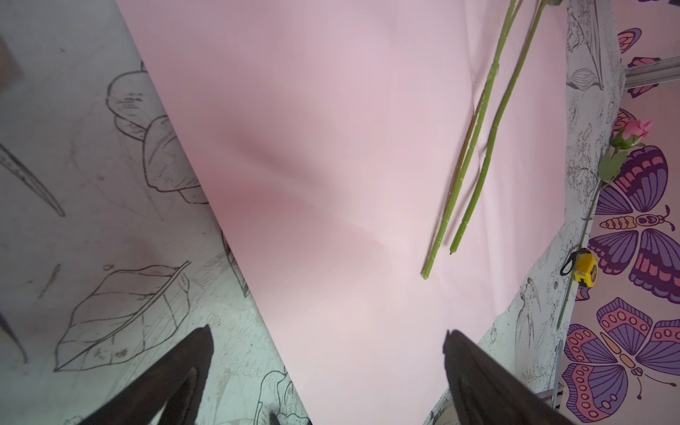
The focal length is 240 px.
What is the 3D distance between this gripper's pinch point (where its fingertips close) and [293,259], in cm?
6.3

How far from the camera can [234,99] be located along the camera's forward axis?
12.3 centimetres

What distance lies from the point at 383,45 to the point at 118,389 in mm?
238

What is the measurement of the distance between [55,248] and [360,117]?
0.17 m

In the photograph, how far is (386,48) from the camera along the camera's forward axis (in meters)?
0.17

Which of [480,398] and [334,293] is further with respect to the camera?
[334,293]

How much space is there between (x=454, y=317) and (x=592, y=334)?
569 mm

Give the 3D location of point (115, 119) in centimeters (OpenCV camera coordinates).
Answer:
(-8.8, -3.4, 10.0)

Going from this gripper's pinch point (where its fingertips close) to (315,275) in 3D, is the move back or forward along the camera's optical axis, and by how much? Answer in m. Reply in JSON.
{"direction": "forward", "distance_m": 0.066}

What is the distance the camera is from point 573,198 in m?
0.45

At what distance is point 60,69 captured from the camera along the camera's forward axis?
0.295 feet

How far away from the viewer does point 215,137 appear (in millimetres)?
120

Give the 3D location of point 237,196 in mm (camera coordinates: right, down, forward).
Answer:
(-48, -6, 128)

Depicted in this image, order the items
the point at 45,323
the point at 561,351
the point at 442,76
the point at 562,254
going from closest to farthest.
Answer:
the point at 45,323 → the point at 442,76 → the point at 562,254 → the point at 561,351

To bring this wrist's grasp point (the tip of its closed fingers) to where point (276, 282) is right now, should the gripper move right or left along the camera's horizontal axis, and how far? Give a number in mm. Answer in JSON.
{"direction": "left", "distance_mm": 30}

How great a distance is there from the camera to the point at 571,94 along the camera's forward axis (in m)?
0.39

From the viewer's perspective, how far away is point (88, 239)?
9.9 cm

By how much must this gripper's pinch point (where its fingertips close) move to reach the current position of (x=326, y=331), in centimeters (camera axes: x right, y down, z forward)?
(0.1, 3.2, 7.6)

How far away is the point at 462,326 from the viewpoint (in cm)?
27.3

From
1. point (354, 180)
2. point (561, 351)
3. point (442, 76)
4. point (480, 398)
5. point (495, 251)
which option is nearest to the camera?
point (480, 398)

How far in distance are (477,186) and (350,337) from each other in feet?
0.63

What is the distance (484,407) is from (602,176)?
763 mm

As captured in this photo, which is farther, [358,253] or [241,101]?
[358,253]

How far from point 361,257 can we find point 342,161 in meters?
0.07

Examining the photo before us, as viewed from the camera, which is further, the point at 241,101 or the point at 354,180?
the point at 354,180

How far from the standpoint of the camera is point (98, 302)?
0.338 feet

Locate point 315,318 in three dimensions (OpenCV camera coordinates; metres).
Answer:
(-0.008, 0.071, 0.163)
